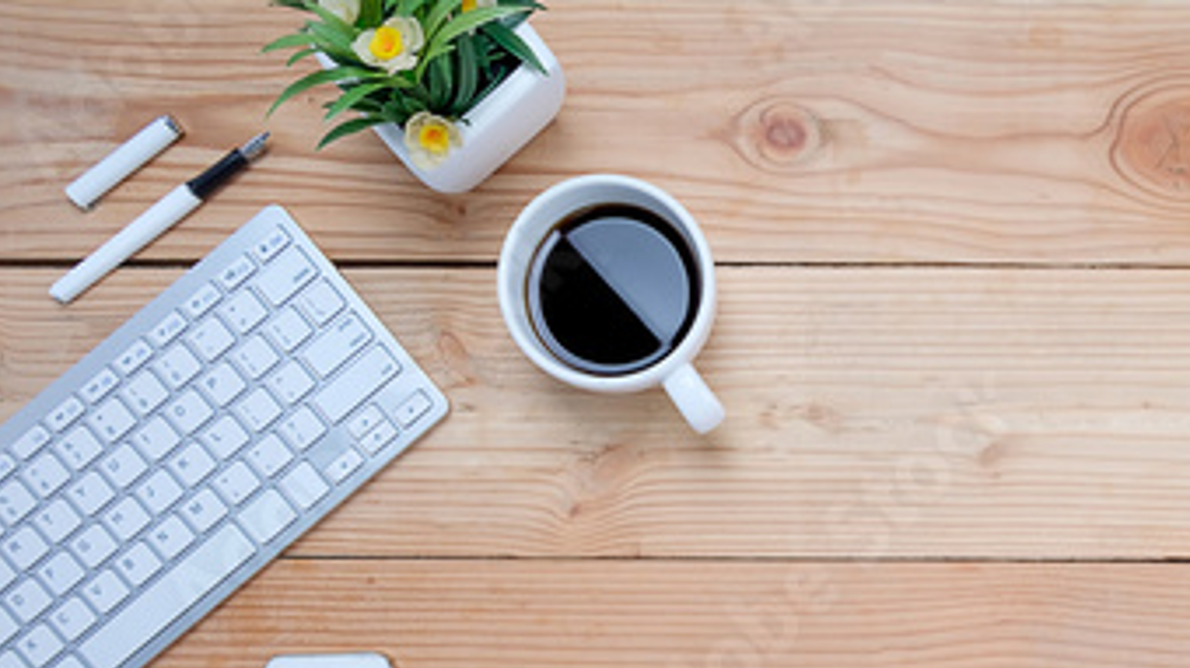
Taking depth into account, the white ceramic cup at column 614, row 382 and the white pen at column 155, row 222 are 22.6 cm apart.
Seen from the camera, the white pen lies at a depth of 83.5 cm.
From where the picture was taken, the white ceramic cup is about 79.7 cm away.
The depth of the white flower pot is 80.8 cm.
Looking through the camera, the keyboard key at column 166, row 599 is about 82.2 cm away.
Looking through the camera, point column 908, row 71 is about 84.6 cm away.
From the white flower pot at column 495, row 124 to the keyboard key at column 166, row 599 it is 25.3 cm.
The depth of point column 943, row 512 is 83.5 cm.
